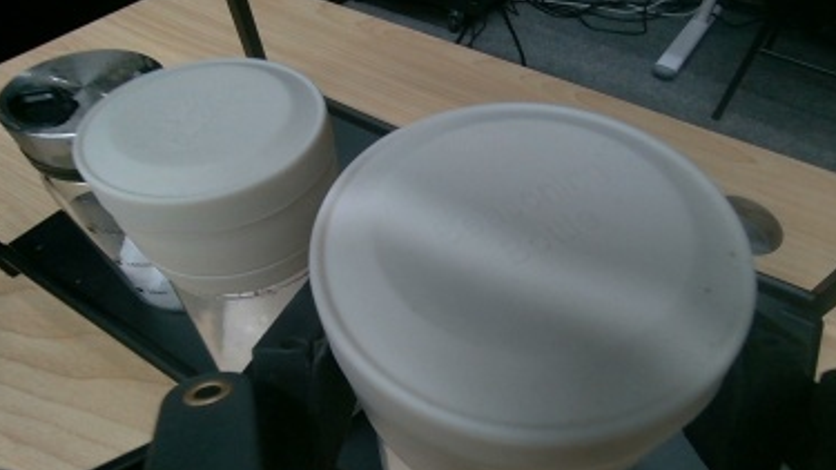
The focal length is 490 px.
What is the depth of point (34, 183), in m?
0.304
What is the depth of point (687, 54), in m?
1.670
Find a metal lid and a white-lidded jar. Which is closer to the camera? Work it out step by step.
Metal lid: pixel (61, 92), depth: about 16.7 cm
White-lidded jar: pixel (201, 159), depth: about 10.5 cm
Compare the depths: 10.5 < 16.7
Closer: white-lidded jar
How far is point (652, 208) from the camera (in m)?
0.069
